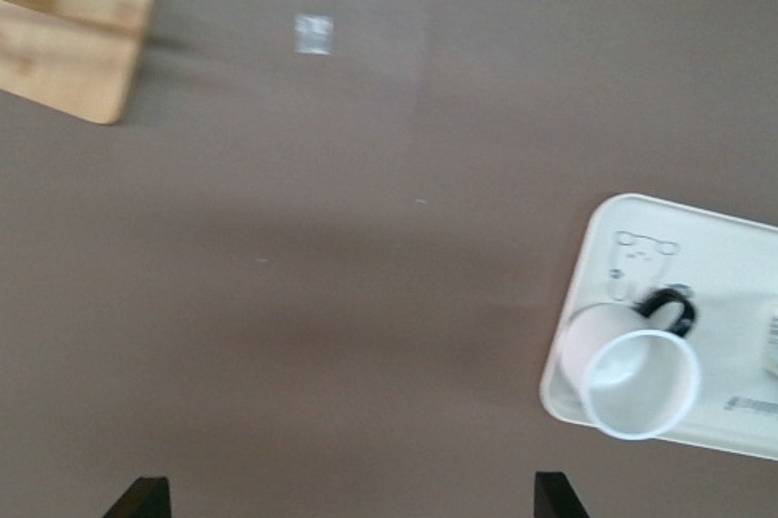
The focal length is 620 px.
Would a 0.05 m gap between the fingers be too small for the cup? Answer yes or no.
Yes
Hey, the place where the cup at column 633, row 372 is: how would the small pale scrap at column 314, row 29 have to move to get there, in the camera's left/right, up/down and forward/back?
0.288 m right, 0.291 m down, 0.084 m forward
To reach the small pale scrap, does the tray at column 643, row 244 need to go left or right, judging by the image?
Left
Relative to the photo, should the cup be pushed down or up so it arrives at the tray at column 643, row 244?
Up
